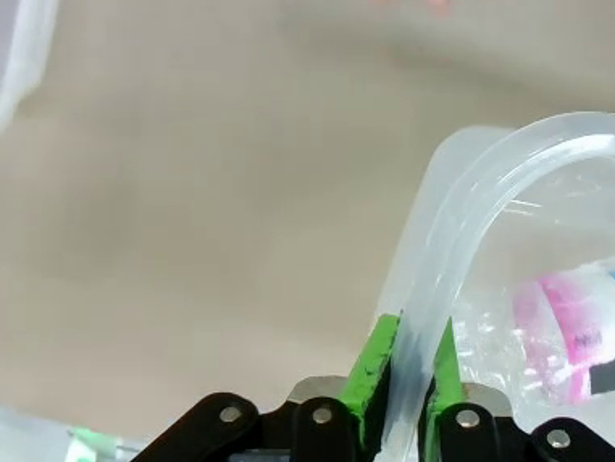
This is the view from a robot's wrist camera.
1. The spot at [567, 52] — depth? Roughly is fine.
40 cm.
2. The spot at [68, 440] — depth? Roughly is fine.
64 cm.
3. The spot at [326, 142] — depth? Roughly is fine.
42 cm.
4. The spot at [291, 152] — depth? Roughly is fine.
42 cm.
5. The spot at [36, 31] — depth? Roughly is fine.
37 cm.
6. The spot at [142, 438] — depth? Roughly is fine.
50 cm.
